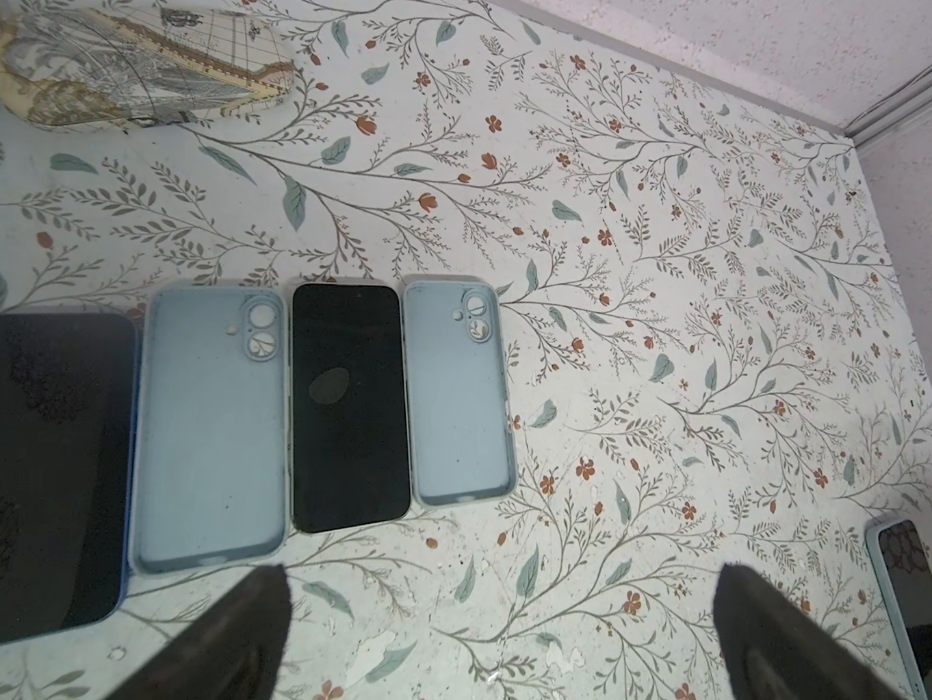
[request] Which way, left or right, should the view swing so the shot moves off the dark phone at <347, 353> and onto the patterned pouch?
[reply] left
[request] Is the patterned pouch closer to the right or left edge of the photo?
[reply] left
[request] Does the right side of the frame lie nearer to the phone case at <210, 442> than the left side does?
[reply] no
